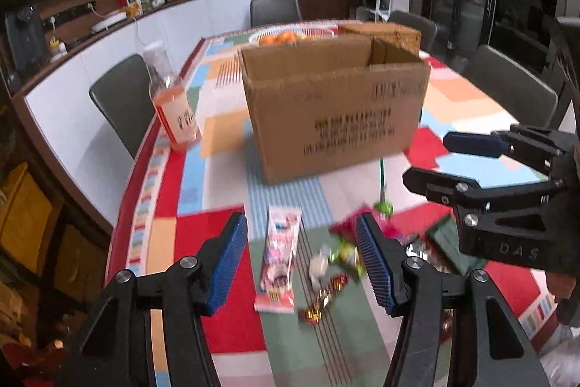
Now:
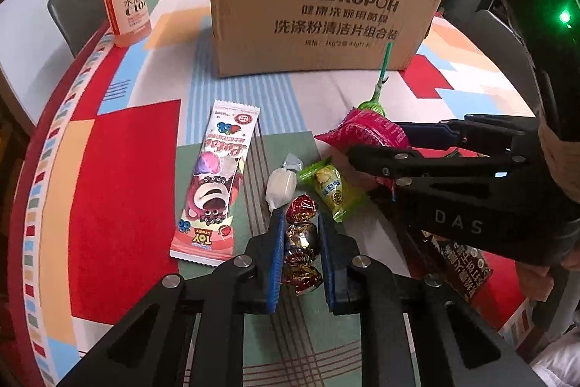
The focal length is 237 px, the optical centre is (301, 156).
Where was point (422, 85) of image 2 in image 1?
[423, 159]
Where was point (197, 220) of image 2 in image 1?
[270, 287]
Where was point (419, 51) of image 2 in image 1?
[421, 124]
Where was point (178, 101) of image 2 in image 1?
[241, 204]
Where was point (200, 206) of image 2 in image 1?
[271, 278]
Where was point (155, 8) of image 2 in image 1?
[197, 110]
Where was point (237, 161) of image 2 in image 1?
[291, 248]
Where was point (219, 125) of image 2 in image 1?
[276, 224]
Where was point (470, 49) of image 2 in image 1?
[473, 97]
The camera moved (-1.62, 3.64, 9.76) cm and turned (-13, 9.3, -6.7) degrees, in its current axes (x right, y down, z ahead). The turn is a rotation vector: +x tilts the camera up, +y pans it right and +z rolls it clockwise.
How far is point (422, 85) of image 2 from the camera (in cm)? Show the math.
In image 1: (423, 159)
Lens distortion: too large to triangulate
Depth by eye: about 27.0 cm
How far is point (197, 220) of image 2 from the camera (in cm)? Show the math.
In image 1: (270, 287)
Lens distortion: too large to triangulate
Depth by eye: about 12.9 cm
